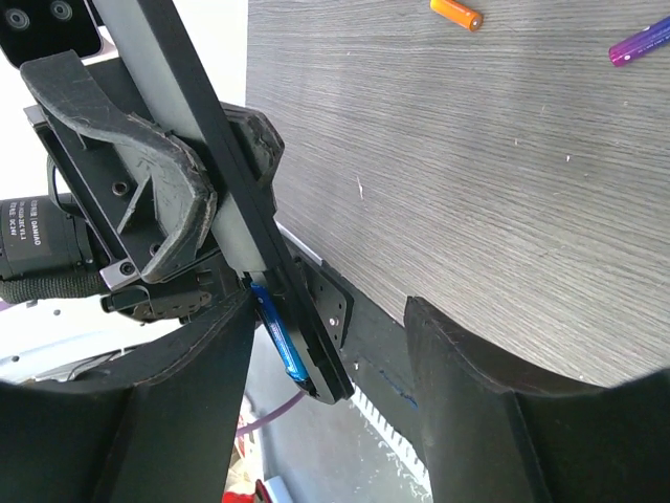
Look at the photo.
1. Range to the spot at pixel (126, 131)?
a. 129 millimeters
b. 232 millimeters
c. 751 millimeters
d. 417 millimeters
a
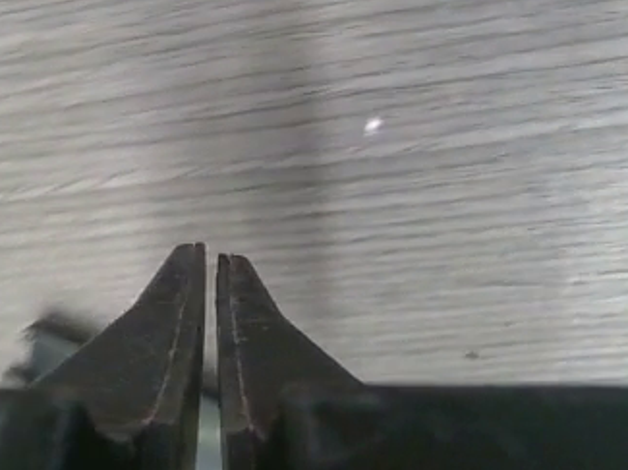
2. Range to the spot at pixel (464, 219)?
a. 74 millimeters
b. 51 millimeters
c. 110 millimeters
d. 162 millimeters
d
